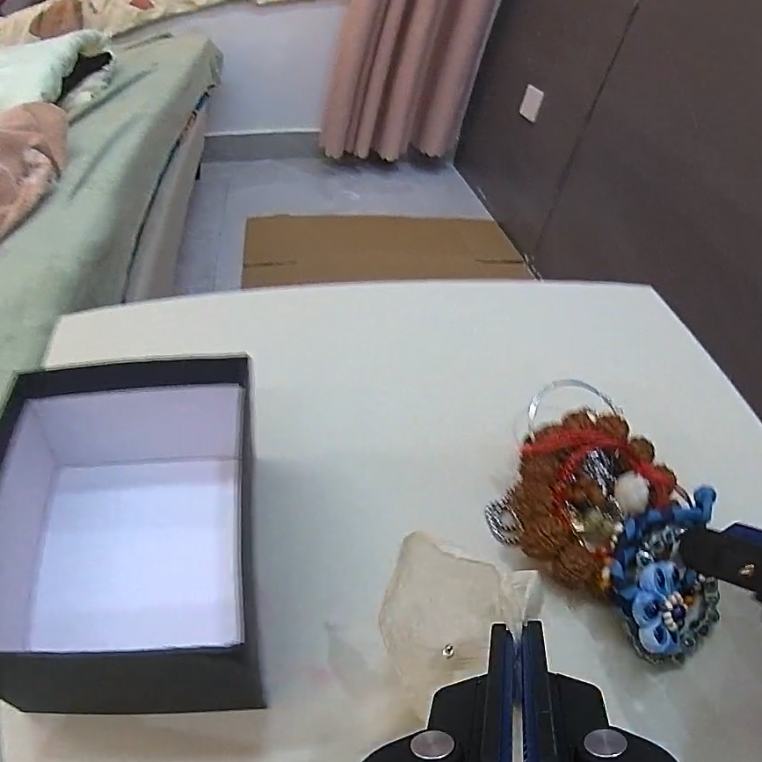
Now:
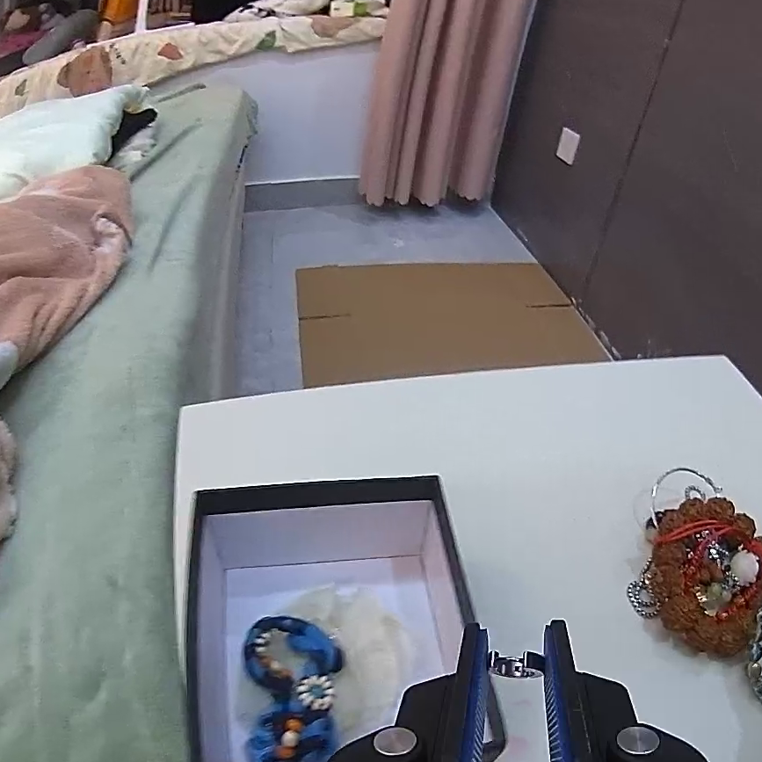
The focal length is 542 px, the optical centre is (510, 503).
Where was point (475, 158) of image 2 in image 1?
[439, 115]
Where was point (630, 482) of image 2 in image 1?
[511, 397]
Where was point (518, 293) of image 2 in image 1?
[470, 248]
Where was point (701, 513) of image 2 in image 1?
[586, 429]
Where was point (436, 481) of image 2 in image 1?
[245, 363]
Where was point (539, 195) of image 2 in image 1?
[500, 153]
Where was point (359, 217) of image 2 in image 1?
[318, 170]
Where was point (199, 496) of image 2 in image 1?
[19, 378]
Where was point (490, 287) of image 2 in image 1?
[441, 242]
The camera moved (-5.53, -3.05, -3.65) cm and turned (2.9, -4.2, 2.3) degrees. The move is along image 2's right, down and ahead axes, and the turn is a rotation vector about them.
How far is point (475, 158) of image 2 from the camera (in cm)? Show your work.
Match in image 1: (439, 115)
Lens distortion: too large to triangulate
Depth ≈ 145.6 cm
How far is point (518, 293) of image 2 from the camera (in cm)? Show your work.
Match in image 1: (470, 248)
Lens distortion: too large to triangulate
Depth ≈ 132.4 cm
